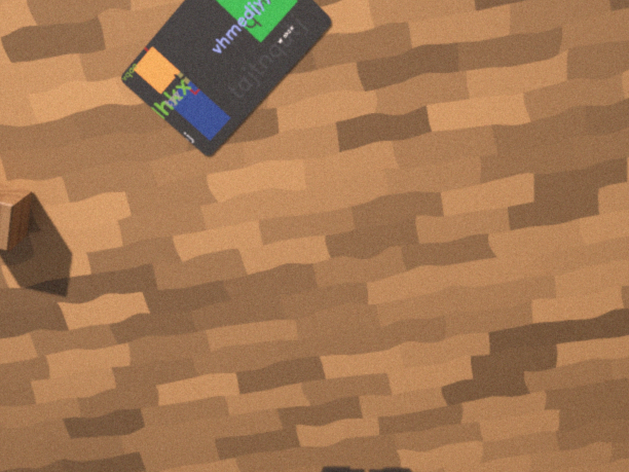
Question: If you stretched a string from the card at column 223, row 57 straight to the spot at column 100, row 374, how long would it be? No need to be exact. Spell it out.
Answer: seven inches

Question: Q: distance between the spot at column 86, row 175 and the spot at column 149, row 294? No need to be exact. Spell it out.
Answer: three inches

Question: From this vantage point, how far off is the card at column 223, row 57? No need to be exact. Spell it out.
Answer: thirteen inches

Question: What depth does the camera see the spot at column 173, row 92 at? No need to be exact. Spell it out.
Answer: thirteen inches

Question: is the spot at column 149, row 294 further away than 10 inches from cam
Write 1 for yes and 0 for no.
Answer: 1

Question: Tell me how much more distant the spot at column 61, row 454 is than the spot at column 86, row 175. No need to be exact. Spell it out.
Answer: two inches

